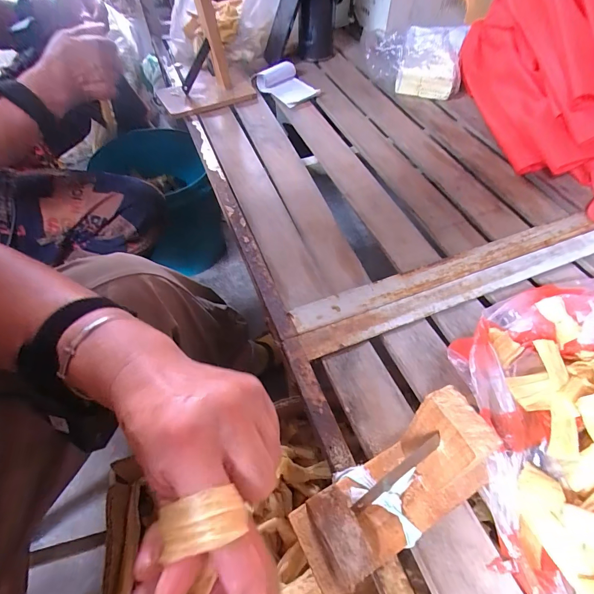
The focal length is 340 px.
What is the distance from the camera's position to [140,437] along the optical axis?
6.69 inches

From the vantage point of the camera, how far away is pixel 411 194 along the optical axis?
0.533 metres

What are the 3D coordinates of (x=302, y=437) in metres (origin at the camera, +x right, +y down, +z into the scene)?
(0.007, 0.189, 0.461)

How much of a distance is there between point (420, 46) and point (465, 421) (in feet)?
2.337

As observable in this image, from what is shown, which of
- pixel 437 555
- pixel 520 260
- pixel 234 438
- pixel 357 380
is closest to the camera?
pixel 234 438

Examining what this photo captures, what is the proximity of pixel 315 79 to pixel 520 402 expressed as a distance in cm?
73.9

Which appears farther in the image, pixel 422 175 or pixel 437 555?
pixel 422 175

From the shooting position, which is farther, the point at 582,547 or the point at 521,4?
the point at 521,4

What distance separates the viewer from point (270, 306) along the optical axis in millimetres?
404

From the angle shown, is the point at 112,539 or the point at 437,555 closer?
the point at 437,555

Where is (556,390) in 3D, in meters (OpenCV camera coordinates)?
(0.228, 0.082, 0.301)

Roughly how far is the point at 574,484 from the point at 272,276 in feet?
1.137

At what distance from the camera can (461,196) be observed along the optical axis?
1.683 feet

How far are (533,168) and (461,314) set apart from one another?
322 mm

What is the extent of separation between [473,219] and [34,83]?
61.1 cm

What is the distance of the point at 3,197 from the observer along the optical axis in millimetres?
517

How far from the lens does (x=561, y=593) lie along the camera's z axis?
24.1 cm

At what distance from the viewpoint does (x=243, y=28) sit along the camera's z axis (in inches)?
27.50

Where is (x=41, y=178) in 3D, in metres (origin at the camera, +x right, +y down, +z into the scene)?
(-0.402, -0.187, 0.533)

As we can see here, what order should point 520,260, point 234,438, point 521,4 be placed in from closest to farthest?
point 234,438 < point 520,260 < point 521,4

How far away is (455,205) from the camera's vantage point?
0.510m

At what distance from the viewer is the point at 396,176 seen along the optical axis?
21.74 inches

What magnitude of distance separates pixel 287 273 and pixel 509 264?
0.286 m
